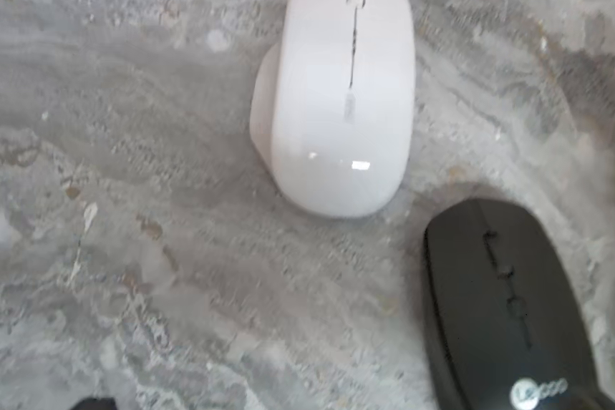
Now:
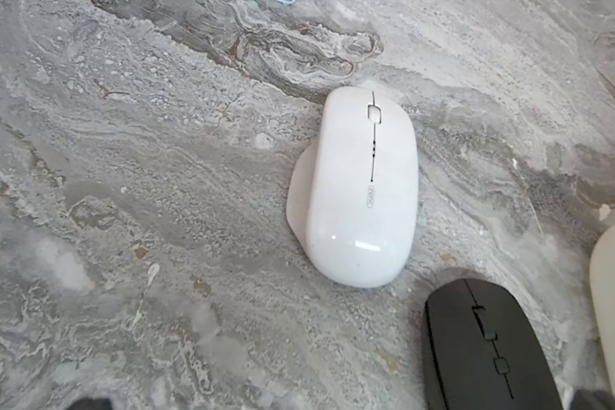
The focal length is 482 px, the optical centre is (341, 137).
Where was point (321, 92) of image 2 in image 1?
out of view
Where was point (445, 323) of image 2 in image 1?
[448, 257]
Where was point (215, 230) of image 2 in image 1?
[163, 158]
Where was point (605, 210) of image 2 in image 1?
out of view
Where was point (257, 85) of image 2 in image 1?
out of view
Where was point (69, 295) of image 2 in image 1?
out of view
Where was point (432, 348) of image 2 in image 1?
[432, 287]
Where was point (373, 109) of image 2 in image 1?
out of view
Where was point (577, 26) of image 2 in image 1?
out of view
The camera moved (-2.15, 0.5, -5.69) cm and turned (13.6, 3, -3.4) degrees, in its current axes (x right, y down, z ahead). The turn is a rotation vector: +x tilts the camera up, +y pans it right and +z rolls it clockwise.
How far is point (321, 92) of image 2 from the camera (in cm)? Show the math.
In image 1: out of view, so can't triangulate
Depth by eye ≈ 29.8 cm
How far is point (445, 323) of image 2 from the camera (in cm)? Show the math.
In image 1: (448, 257)
Lens distortion: small, but non-square pixels can throw off triangulation
Depth by eye ≈ 22.8 cm
